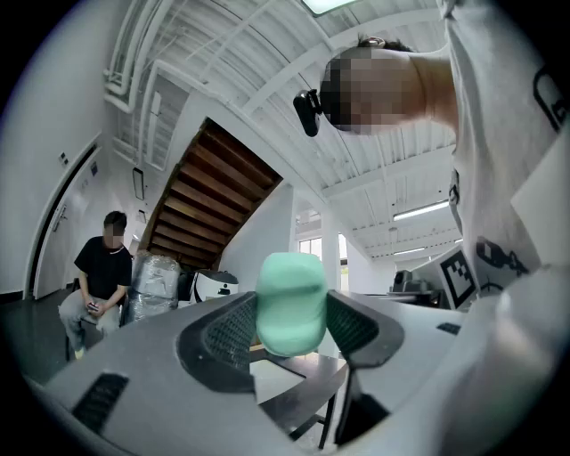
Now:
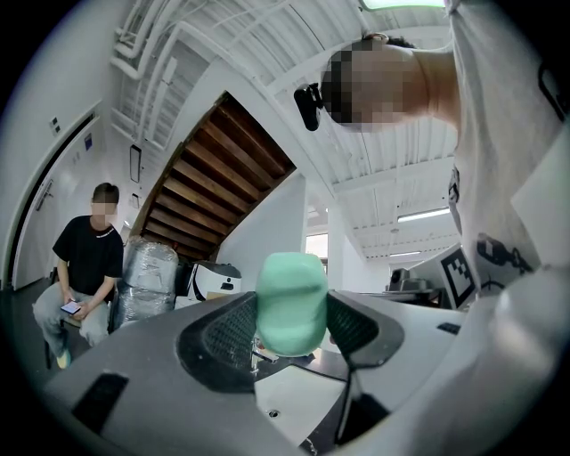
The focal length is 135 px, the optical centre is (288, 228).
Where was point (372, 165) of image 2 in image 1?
[359, 166]
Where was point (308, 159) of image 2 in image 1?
[292, 169]
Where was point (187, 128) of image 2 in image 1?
[180, 152]
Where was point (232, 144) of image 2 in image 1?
[221, 163]
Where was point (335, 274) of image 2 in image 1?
[332, 276]
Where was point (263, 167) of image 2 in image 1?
[252, 180]
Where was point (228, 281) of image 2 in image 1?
[225, 287]
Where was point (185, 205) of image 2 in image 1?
[186, 219]
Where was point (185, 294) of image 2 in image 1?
[187, 299]
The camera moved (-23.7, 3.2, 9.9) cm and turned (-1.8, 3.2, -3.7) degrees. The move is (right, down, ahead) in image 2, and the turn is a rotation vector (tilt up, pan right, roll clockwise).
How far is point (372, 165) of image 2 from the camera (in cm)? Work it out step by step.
Same point in image 1: (359, 166)
Lens distortion: too large to triangulate
Estimated depth: about 167.4 cm
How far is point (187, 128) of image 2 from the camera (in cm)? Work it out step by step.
Same point in image 1: (180, 152)
Lens distortion: too large to triangulate
Estimated depth: about 116.2 cm
